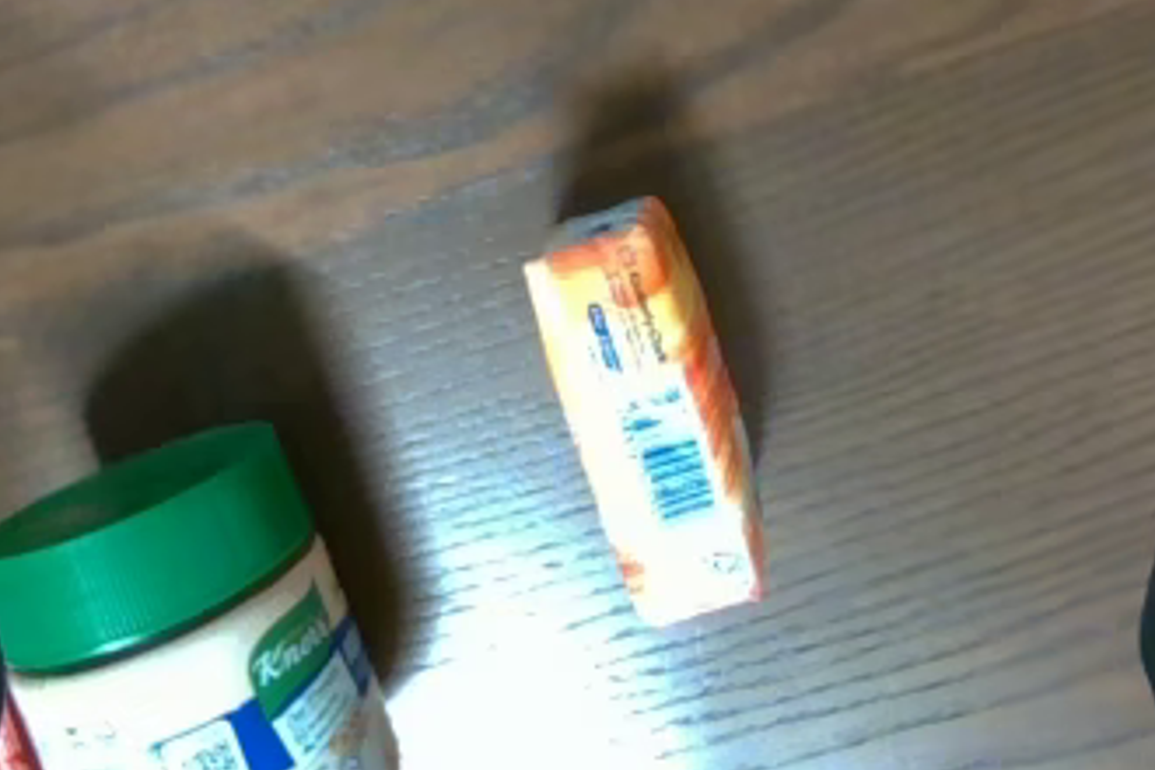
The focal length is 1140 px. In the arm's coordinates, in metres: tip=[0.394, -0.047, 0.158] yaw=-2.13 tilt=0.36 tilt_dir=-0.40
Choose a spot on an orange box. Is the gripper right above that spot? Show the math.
Orange box: at (628, 330)
Going straight down, the gripper lands at: (583, 378)
Offset right in the image ≈ 0.008 m
Offset up in the image ≈ 0.010 m
Image right, in the arm's axes = (cos(yaw), sin(yaw)) = (cos(-2.13), sin(-2.13)) = (-0.531, -0.848)
Image up, in the arm's axes = (-sin(yaw), cos(yaw)) = (0.848, -0.531)
Move = offset right × image right + offset up × image up = 0.008 × (-0.531, -0.848) + 0.010 × (0.848, -0.531) = (0.004, -0.012) m
Goal = tip + move = (0.394, -0.047) + (0.004, -0.012) = (0.398, -0.059) m
Length of the move = √(0.004² + (-0.012)²) = 0.013 m
Lined up (within 0.02 m)? 0.013 < 0.02, so yes
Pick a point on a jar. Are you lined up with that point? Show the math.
Jar: at (190, 677)
Going straight down, the gripper lands at: (583, 378)
Offset right in the image ≈ -0.072 m
Offset up in the image ≈ -0.055 m
Image right, in the arm's axes = (cos(yaw), sin(yaw)) = (cos(-2.13), sin(-2.13)) = (-0.531, -0.848)
Image up, in the arm's axes = (-sin(yaw), cos(yaw)) = (0.848, -0.531)
Move = offset right × image right + offset up × image up = -0.072 × (-0.531, -0.848) + (-0.055) × (0.848, -0.531) = (-0.008, 0.090) m
Goal = tip + move = (0.394, -0.047) + (-0.008, 0.090) = (0.386, 0.043) m
Length of the move = √((-0.008)² + 0.090²) = 0.090 m
Lined up (within 0.02 m)? 0.090 ≥ 0.02, so no
